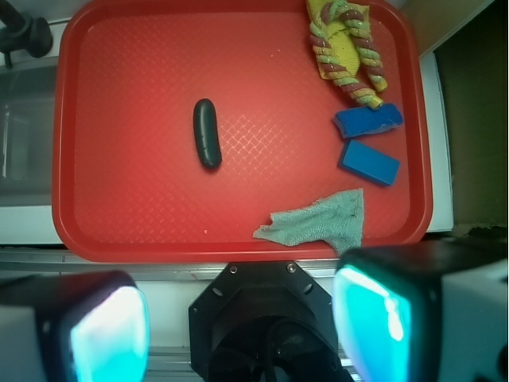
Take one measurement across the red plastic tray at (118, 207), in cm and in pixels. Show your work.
True size ≈ 40.2 cm
Edge pixels: (54, 131), (425, 131)
Apparent size = 425 − 54 = 371 px
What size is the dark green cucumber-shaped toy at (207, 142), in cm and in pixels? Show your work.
True size ≈ 7.1 cm
Edge pixels: (201, 100), (211, 169)
Apparent size = √((211 − 201)² + (169 − 100)²) = 70 px
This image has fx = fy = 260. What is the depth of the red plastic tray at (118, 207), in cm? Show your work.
Distance from the camera = focal length × true size ÷ apparent size = 260 × 40.2 ÷ 371 = 28.2 cm
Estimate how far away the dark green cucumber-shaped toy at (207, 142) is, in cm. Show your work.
Distance from the camera = focal length × true size ÷ apparent size = 260 × 7.1 ÷ 70 = 26.4 cm
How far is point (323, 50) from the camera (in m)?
0.27
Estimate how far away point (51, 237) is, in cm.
27.7
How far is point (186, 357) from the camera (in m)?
0.27
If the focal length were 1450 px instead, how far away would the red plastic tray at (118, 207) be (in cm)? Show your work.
Distance from the camera = focal length × true size ÷ apparent size = 1450 × 40.2 ÷ 371 = 157.1 cm
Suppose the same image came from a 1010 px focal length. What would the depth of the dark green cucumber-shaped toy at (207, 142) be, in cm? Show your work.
Distance from the camera = focal length × true size ÷ apparent size = 1010 × 7.1 ÷ 70 = 102.4 cm
